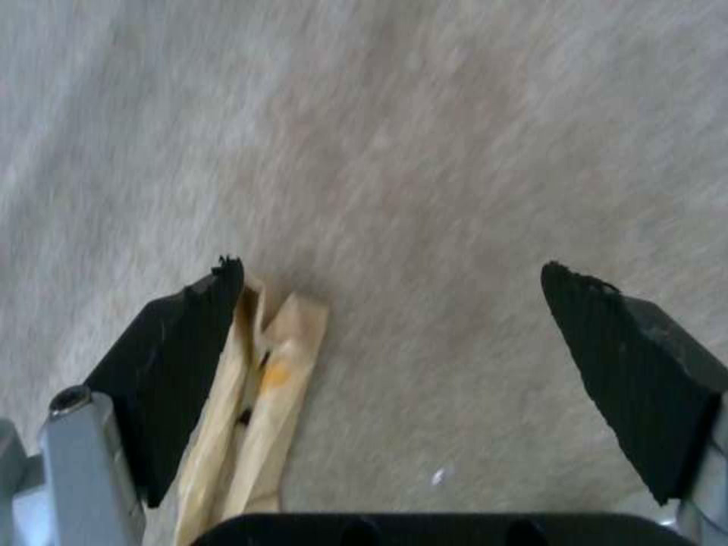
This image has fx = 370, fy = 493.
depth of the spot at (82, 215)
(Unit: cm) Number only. 32.0
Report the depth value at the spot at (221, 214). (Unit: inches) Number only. 11.8
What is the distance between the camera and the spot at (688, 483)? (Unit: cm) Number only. 7.8
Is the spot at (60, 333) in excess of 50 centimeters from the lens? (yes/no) no
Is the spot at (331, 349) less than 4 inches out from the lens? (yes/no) no
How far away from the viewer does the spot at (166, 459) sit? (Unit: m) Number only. 0.080
